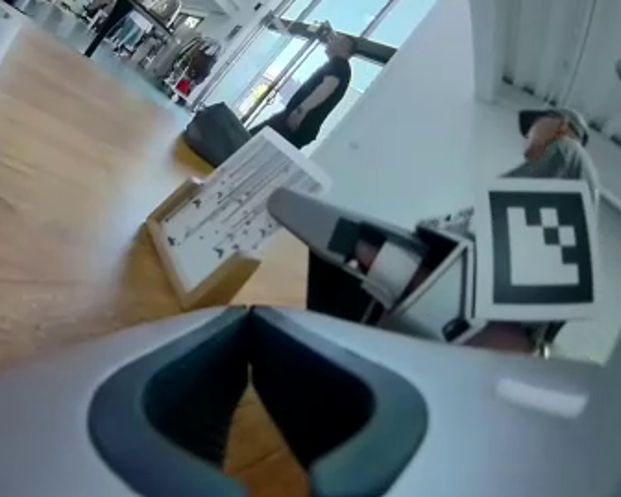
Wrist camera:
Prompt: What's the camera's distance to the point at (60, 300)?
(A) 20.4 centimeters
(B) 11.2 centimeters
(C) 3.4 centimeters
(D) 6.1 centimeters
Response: B

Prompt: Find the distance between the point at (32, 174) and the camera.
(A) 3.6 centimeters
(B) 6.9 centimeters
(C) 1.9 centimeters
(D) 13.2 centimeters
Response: D

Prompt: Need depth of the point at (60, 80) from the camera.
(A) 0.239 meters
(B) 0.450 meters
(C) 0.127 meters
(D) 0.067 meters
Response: A

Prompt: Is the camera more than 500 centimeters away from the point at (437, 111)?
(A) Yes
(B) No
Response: B

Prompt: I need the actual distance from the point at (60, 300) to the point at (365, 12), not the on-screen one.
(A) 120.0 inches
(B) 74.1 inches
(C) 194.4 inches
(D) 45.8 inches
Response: C

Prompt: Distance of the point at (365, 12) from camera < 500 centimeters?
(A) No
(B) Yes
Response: B

